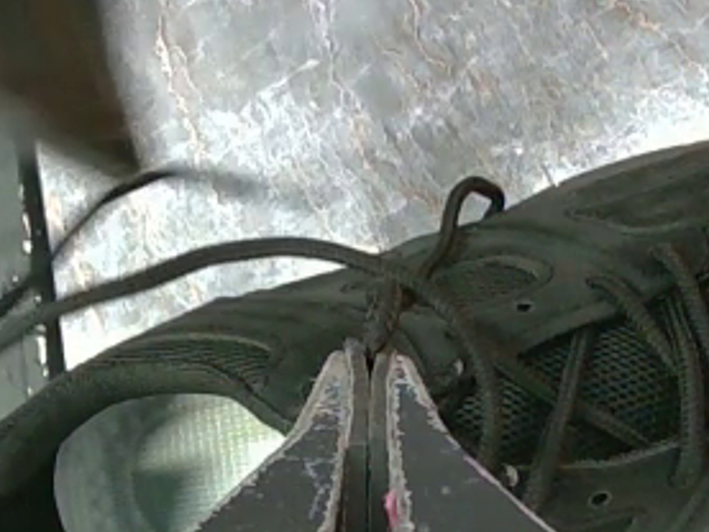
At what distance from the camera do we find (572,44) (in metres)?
0.296

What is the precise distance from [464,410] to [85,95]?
0.353ft

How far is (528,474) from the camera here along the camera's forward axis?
185 mm

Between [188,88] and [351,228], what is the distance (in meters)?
0.087

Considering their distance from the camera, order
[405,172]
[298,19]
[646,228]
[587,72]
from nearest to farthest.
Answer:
[646,228] < [587,72] < [405,172] < [298,19]

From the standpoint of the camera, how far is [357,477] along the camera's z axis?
0.325ft

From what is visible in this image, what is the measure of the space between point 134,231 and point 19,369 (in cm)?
7.0

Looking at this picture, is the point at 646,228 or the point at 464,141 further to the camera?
the point at 464,141

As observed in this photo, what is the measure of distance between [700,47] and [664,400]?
12.9 cm

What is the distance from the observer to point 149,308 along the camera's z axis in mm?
354

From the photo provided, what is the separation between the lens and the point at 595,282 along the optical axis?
0.203m

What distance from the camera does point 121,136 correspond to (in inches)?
9.06

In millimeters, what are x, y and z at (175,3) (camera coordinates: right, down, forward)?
(-66, -96, 367)

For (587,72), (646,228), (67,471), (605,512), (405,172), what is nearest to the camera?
(605,512)

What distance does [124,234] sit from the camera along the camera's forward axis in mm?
364

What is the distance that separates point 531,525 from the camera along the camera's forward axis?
0.086m

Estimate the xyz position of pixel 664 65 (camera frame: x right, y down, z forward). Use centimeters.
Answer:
(8.9, -5.8, 28.3)

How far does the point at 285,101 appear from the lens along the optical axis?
1.114 feet

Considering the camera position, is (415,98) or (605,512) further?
(415,98)

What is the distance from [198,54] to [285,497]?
287 millimetres

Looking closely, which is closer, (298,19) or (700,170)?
(700,170)

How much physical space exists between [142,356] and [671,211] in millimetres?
125

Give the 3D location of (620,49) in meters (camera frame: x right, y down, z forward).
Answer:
(0.078, -0.063, 0.289)
